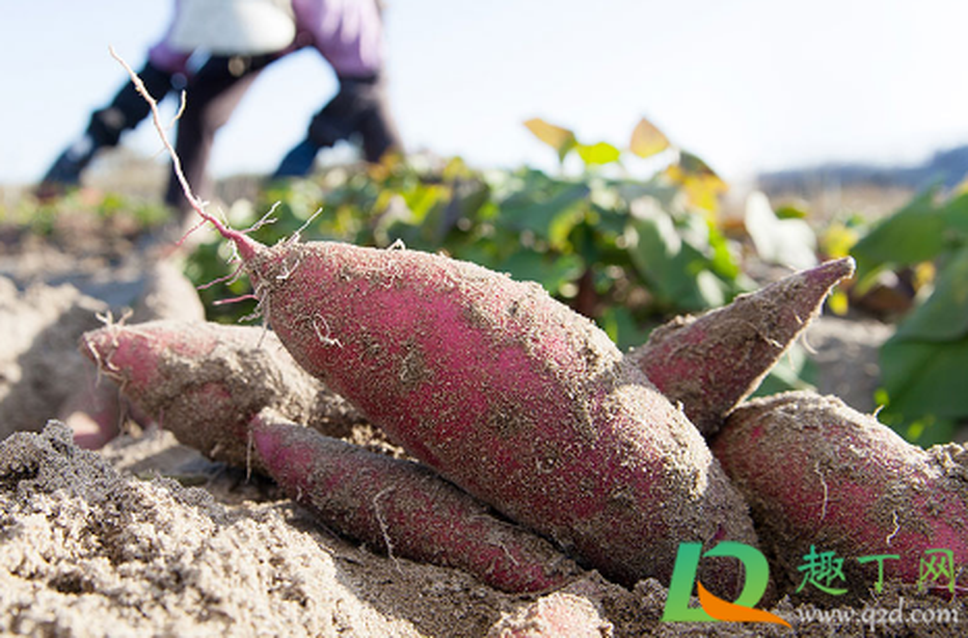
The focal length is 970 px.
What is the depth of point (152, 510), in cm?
27.5
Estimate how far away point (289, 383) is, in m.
0.374
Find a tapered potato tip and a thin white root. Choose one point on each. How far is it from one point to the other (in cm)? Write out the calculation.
Tapered potato tip: pixel (404, 510), depth ≈ 32.2 cm
Thin white root: pixel (163, 136), depth ≈ 30.4 cm
Difference in the image plane ≈ 14.2 cm
Depth difference = 32.2 − 30.4 = 1.8 cm
Distance = √(difference in the image plane² + depth difference²) = √(14.2² + 1.8²) = 14.3 cm
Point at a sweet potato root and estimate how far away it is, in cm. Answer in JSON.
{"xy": [503, 400], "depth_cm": 29.8}
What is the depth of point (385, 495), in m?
0.324
